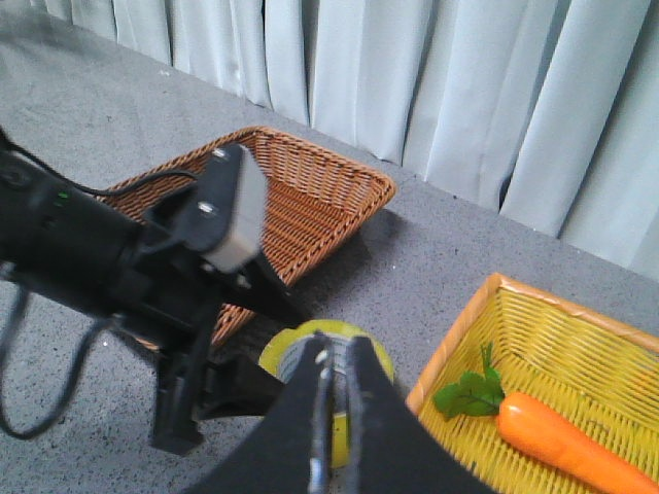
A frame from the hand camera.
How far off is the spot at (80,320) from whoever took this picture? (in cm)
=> 48.7
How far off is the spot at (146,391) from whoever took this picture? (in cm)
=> 43.2
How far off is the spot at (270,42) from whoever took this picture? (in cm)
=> 77.8
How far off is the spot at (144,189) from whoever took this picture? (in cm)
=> 56.9
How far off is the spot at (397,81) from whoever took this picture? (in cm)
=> 68.0
